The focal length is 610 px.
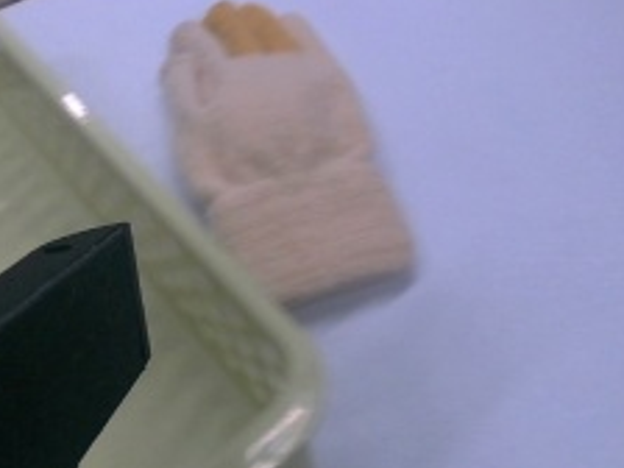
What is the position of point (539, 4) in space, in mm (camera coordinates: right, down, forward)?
(133, -135, 346)

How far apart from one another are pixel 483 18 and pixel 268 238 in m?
0.201

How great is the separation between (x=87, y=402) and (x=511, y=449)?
0.159 metres

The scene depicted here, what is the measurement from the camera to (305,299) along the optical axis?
23.9cm

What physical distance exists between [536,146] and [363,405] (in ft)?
0.496

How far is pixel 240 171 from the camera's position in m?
0.251

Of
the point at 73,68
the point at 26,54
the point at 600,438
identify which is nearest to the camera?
the point at 600,438

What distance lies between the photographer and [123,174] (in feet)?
0.598

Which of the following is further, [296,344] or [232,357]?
[232,357]

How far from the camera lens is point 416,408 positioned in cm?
20.7

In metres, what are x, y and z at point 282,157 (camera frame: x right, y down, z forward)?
(-0.011, -0.031, 0.252)

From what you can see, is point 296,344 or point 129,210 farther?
point 129,210

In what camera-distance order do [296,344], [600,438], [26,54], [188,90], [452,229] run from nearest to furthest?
[296,344], [600,438], [26,54], [452,229], [188,90]

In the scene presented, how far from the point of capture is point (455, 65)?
318 mm

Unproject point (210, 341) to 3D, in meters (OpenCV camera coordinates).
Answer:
(-0.034, 0.037, 0.211)

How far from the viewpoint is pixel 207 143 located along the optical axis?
0.861ft

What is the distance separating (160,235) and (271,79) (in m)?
0.123

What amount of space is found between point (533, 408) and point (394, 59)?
0.654ft

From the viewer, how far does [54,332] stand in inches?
2.80

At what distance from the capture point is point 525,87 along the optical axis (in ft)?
0.994

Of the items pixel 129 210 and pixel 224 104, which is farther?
pixel 224 104

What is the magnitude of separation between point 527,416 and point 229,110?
172 mm

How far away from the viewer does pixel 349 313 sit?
0.233 m
